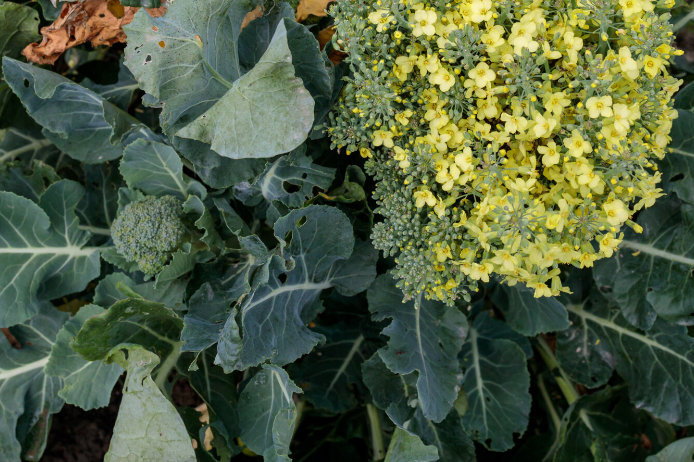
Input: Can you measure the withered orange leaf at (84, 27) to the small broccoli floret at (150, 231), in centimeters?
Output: 16.4 centimeters
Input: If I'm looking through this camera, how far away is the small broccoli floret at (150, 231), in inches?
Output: 19.7 inches
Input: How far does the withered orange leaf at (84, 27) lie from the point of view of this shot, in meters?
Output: 0.547 meters
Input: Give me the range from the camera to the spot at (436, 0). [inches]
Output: 17.0 inches
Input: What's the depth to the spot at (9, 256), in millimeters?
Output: 556 millimeters
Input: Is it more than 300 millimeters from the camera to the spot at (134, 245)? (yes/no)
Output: Yes
